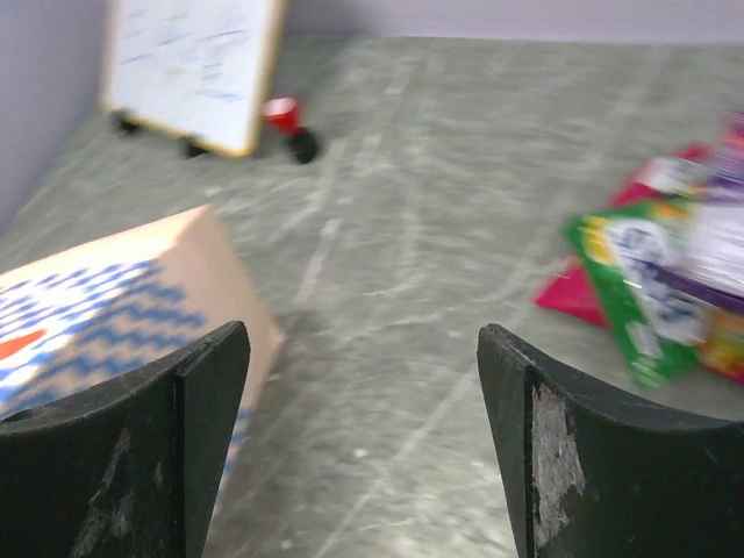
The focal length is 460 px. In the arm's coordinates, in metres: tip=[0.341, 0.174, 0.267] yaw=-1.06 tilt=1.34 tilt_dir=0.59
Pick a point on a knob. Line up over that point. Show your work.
Knob: at (285, 116)
Spot straight below the gripper: (468, 426)
Gap right in the image ≈ -0.159 m
Gap up in the image ≈ 0.307 m
Image right, in the arm's axes = (cos(yaw), sin(yaw)) = (cos(-1.06), sin(-1.06)) = (0.489, -0.872)
Image up, in the arm's axes = (-sin(yaw), cos(yaw)) = (0.872, 0.489)
Move = gap right · image right + gap up · image up = -0.159 · (0.489, -0.872) + 0.307 · (0.872, 0.489) = (0.190, 0.289) m
New position = tip + move = (0.341, 0.174) + (0.190, 0.289) = (0.531, 0.463) m
Length of the move = √(0.190² + 0.289²) = 0.346 m
Lined up before moving (within 0.02 m)? 0.346 ≥ 0.02, so no
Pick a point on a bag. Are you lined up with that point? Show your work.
Bag: at (117, 302)
Spot straight below the gripper: (468, 426)
Gap right in the image ≈ -0.176 m
Gap up in the image ≈ 0.050 m
Image right, in the arm's axes = (cos(yaw), sin(yaw)) = (cos(-1.06), sin(-1.06)) = (0.489, -0.872)
Image up, in the arm's axes = (-sin(yaw), cos(yaw)) = (0.872, 0.489)
Move = gap right · image right + gap up · image up = -0.176 · (0.489, -0.872) + 0.050 · (0.872, 0.489) = (-0.042, 0.178) m
New position = tip + move = (0.341, 0.174) + (-0.042, 0.178) = (0.299, 0.352) m
Length of the move = √((-0.042)² + 0.178²) = 0.183 m
Lined up (within 0.02 m)? 0.183 ≥ 0.02, so no
